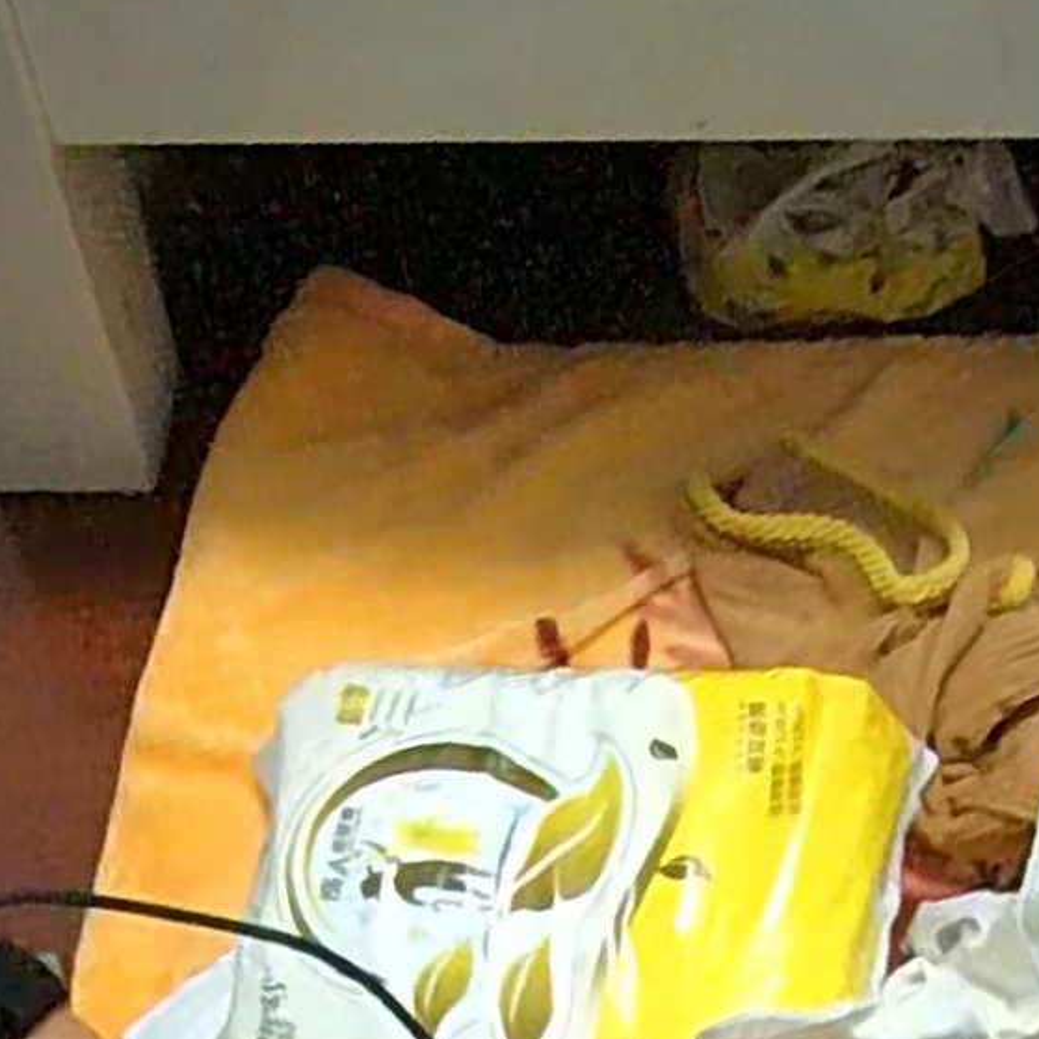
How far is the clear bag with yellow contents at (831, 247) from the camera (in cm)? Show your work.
Opposite edges: (674, 229), (1038, 222)
Real size ≈ 26.1 cm
Size in pixels = √((1038 − 674)² + (229 − 222)²) = 364 px
Focal length ≈ 1410 px
Depth = focal length × real size ÷ size in pixels = 1410 × 26.1 ÷ 364 = 101.1 cm
